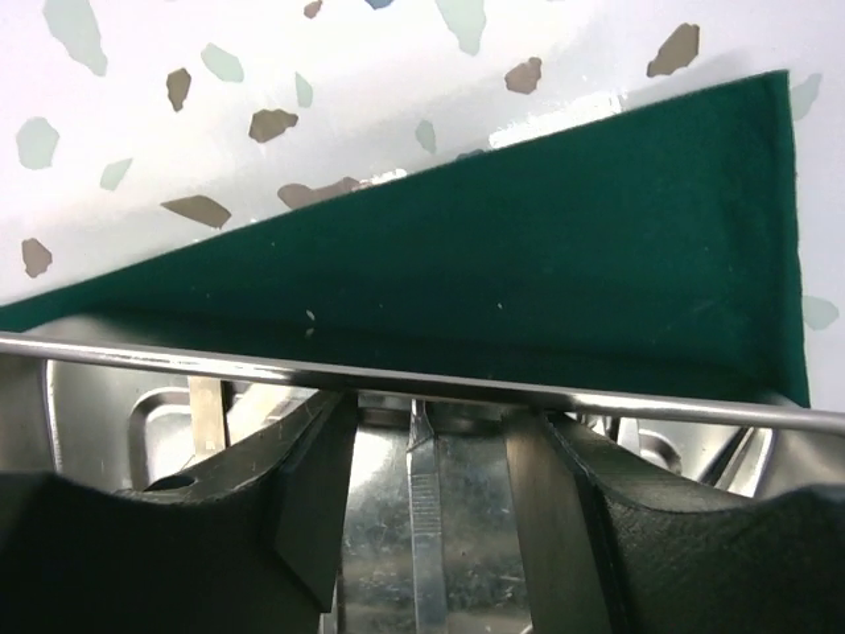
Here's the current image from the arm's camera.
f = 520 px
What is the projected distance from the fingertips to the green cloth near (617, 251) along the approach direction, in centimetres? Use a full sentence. The fingertips would draw level with the green cloth after a forward move of 2.5 centimetres.
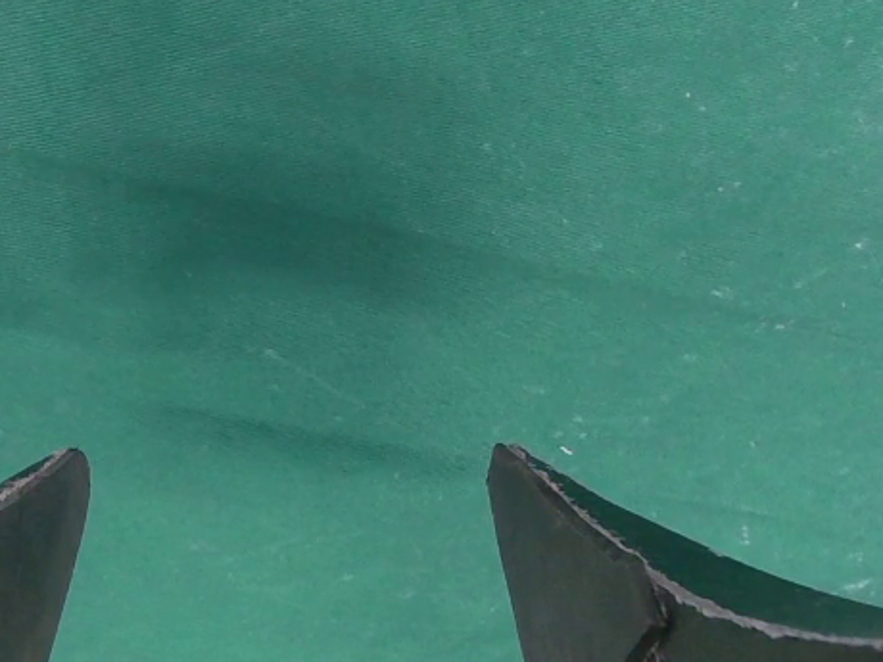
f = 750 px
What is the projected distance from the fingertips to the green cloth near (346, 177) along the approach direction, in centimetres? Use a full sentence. The fingertips would draw level with the green cloth after a forward move of 5.0 centimetres.
